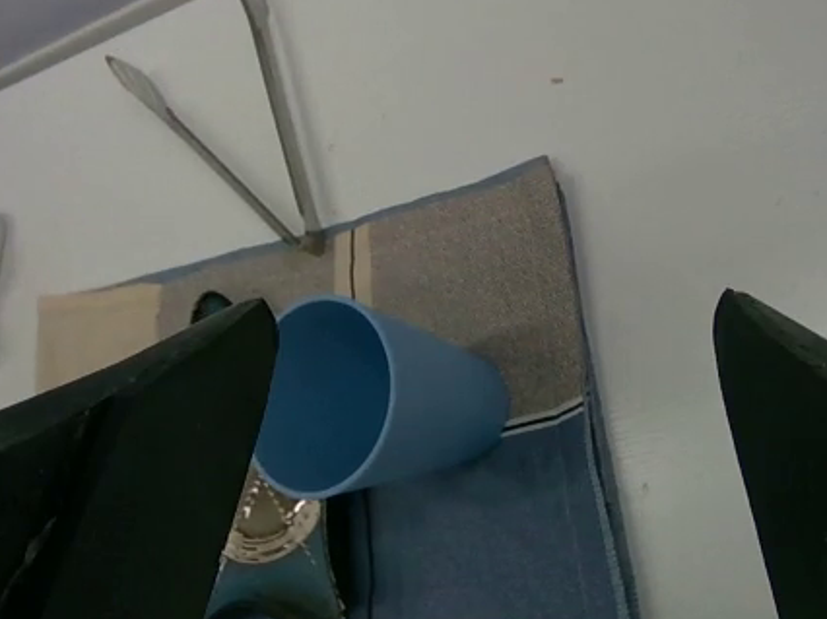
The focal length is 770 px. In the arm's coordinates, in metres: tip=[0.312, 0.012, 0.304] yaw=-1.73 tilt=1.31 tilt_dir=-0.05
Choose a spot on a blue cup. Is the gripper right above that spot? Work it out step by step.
Blue cup: at (371, 398)
Going straight down, the gripper lands at: (719, 452)
Error right in the image ≈ -0.168 m
Error up in the image ≈ 0.031 m
Image right, in the arm's axes = (cos(yaw), sin(yaw)) = (cos(-1.73), sin(-1.73)) = (-0.159, -0.987)
Image up, in the arm's axes = (-sin(yaw), cos(yaw)) = (0.987, -0.159)
Move = error right · image right + error up · image up = -0.168 · (-0.159, -0.987) + 0.031 · (0.987, -0.159) = (0.057, 0.161) m
Target = tip + move = (0.312, 0.012) + (0.057, 0.161) = (0.369, 0.173) m
Distance to move = √(0.057² + 0.161²) = 0.171 m
Lined up (within 0.02 m)? 0.171 ≥ 0.02, so no
